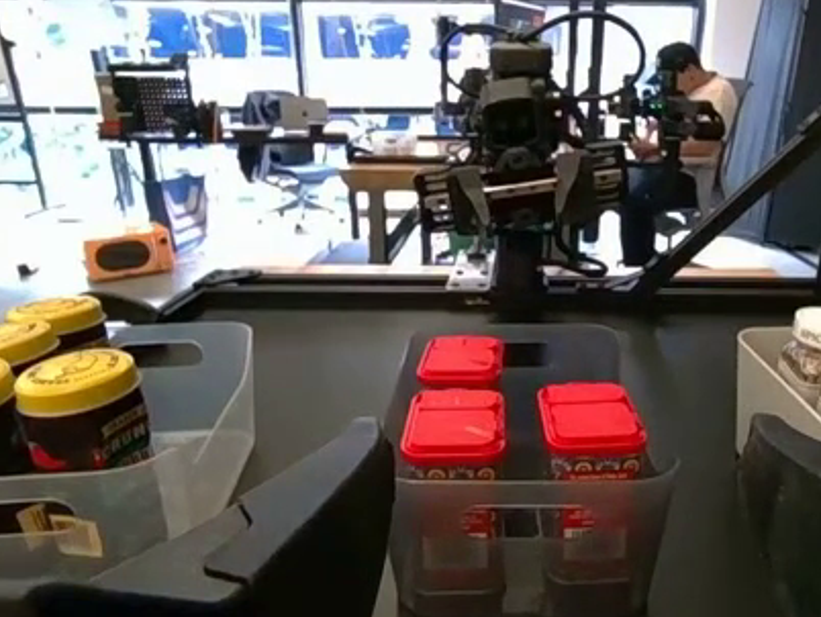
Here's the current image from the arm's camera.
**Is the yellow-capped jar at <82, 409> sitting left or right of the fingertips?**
left

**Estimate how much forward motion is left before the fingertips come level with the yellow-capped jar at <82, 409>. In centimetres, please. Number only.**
17.7

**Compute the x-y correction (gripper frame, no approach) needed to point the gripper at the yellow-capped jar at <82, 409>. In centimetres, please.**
20.6 left, then 7.9 down

